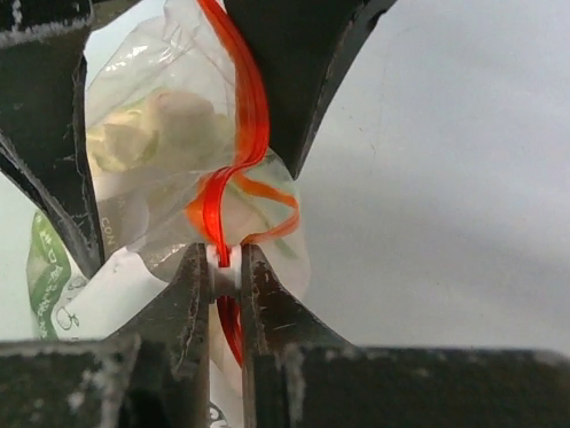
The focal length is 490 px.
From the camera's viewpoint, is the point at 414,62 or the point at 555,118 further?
the point at 555,118

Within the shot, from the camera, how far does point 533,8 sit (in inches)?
22.44

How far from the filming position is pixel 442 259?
0.491 m

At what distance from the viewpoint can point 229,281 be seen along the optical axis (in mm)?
109

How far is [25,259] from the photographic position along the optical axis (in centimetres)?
34.8

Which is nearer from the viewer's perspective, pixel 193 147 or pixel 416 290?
pixel 193 147

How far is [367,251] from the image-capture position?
46.0 cm

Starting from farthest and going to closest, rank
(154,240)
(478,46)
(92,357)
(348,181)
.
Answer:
1. (478,46)
2. (348,181)
3. (154,240)
4. (92,357)

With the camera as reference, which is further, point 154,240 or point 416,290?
point 416,290

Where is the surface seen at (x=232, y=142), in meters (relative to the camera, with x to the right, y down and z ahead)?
(-0.019, -0.026, 0.177)

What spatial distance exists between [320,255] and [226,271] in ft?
1.077

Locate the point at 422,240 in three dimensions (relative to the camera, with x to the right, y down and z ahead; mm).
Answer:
(128, 25, 484)

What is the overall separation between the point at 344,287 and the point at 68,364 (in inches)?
16.66

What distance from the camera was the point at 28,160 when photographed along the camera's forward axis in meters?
0.111

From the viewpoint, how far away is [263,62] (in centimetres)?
18.5

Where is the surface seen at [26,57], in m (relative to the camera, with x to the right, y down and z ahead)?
(-0.044, -0.026, 0.078)

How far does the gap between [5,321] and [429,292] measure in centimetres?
36.6

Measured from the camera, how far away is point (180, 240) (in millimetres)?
150

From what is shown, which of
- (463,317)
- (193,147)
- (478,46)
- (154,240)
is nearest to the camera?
(154,240)

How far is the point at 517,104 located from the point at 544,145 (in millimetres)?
52

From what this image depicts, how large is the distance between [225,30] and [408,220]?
0.339m

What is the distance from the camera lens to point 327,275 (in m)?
0.442

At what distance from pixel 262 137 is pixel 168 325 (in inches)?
4.01
